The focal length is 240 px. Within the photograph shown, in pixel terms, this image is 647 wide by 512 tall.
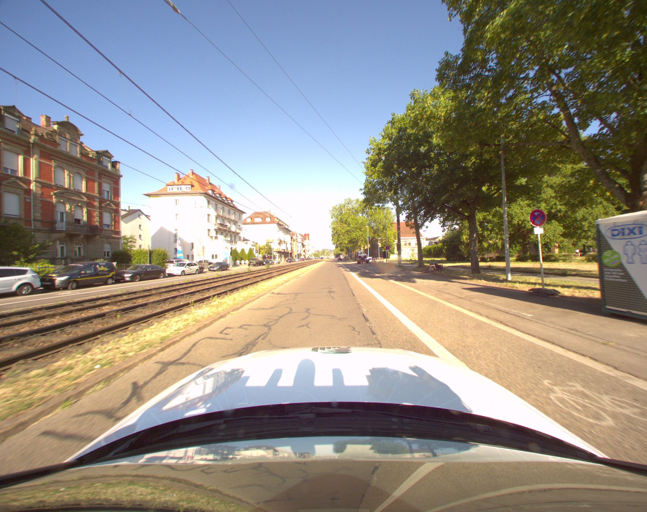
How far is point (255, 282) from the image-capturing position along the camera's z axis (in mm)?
15115

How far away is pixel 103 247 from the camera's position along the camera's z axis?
97.8 feet

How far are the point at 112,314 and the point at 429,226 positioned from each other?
26084 millimetres

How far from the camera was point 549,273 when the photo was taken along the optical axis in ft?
45.3

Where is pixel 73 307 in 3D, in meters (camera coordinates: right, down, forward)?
(-9.12, 1.85, 8.68)

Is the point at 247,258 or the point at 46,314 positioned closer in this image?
the point at 46,314

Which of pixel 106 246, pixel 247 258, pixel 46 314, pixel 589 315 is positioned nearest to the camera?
pixel 589 315

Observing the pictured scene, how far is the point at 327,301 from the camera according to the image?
819cm

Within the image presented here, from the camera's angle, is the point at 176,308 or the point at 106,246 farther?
the point at 106,246

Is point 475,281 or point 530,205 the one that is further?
point 530,205

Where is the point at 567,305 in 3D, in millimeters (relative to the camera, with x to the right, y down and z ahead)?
(6680, 1402, 6757)

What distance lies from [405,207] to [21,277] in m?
30.7

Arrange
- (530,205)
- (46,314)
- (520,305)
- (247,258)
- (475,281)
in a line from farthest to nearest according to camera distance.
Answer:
(247,258) > (530,205) > (475,281) > (46,314) > (520,305)

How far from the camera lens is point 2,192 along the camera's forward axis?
2077 centimetres

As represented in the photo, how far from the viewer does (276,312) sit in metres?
6.84

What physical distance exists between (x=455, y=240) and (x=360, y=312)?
1574 inches

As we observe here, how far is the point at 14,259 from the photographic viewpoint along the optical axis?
1832cm

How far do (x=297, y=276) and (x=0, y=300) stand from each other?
51.1ft

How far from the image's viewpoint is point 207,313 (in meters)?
6.48

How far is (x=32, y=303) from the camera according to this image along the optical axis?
10119 millimetres

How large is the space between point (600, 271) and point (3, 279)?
24822mm

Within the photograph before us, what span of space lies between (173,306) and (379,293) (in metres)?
7.70

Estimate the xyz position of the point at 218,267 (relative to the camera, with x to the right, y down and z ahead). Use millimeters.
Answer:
(-16616, 1980, 36617)
